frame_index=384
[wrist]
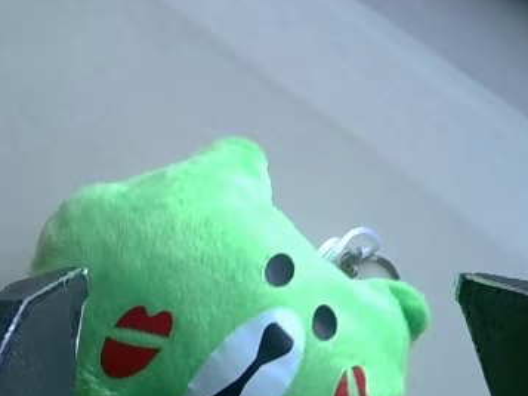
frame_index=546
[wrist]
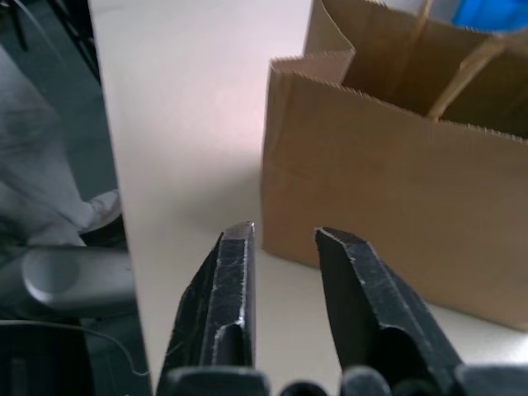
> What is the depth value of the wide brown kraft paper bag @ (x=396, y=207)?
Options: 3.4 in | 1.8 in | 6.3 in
6.3 in
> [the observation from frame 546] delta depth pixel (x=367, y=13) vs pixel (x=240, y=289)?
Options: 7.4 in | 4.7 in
4.7 in
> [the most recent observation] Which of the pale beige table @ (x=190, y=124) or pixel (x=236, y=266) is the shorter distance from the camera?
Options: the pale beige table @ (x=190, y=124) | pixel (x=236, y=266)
pixel (x=236, y=266)
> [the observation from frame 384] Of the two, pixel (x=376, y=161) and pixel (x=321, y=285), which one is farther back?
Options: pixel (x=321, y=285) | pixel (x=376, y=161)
pixel (x=376, y=161)
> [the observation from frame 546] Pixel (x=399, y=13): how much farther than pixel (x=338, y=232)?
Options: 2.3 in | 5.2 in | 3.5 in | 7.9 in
3.5 in
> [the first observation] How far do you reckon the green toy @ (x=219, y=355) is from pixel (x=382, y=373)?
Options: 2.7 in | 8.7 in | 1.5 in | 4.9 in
1.5 in
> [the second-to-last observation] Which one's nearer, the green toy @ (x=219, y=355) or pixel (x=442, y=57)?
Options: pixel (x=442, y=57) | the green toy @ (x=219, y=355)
the green toy @ (x=219, y=355)
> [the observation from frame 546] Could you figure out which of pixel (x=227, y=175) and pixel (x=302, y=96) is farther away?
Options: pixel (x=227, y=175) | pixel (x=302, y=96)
pixel (x=227, y=175)
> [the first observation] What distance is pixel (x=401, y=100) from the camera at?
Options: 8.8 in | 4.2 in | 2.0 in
8.8 in
